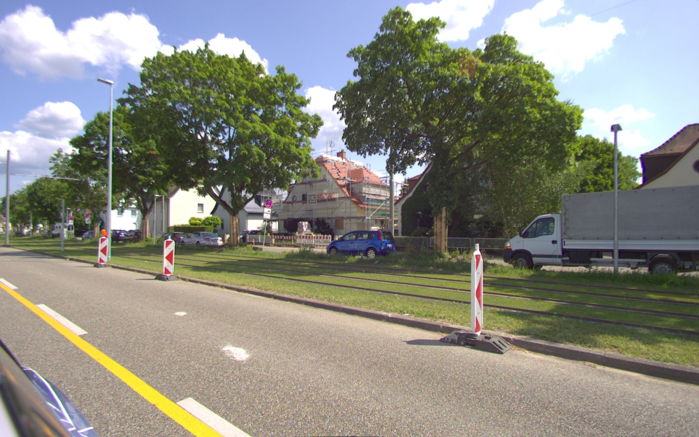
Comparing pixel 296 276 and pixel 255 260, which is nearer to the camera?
pixel 296 276

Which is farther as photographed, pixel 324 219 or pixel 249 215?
pixel 249 215

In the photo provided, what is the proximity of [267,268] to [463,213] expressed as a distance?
13.8 meters

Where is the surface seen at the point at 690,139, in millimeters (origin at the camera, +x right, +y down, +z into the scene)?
(21960, -4791, 23049)

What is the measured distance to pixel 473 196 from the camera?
2342 centimetres

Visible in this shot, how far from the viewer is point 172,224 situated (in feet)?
197

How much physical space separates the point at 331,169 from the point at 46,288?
32.7 meters

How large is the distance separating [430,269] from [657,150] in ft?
66.6

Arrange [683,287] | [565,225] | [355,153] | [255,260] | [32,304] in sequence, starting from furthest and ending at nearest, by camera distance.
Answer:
[255,260] > [355,153] > [565,225] > [683,287] > [32,304]

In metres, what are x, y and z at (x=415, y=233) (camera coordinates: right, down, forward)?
(5.71, 1.27, 28.93)

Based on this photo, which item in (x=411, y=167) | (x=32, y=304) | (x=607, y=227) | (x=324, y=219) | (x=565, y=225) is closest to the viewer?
(x=32, y=304)

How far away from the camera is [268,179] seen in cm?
2987

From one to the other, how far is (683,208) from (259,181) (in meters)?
25.8

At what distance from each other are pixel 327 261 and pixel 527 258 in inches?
348

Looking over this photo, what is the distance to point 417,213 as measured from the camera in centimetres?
3233

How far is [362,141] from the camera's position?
16.5m

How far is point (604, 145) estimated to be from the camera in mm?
38379

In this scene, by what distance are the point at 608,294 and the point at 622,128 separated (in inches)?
229

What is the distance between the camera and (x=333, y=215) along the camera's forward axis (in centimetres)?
3897

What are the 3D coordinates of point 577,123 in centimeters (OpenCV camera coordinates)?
(842, -327, 1308)

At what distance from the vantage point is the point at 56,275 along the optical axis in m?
12.2

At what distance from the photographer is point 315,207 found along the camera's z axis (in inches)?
1557

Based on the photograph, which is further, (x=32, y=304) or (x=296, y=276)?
(x=296, y=276)
